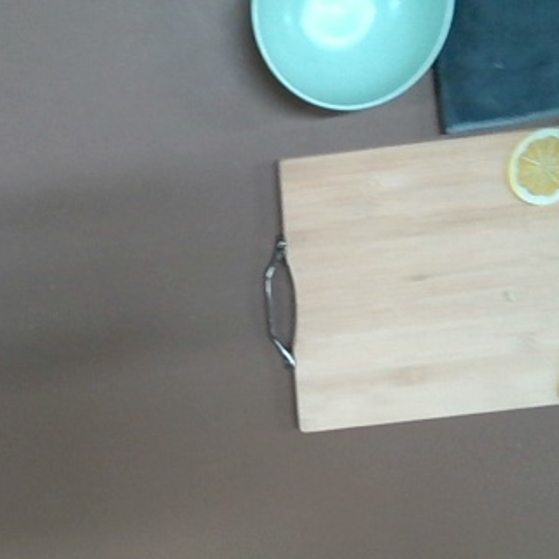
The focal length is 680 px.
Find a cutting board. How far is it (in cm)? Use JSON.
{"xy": [437, 283], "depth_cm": 55.3}
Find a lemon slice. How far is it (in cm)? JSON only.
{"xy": [545, 161], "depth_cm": 51.9}
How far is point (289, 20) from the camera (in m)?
0.480
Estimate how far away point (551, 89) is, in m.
0.508
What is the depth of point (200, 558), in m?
0.654
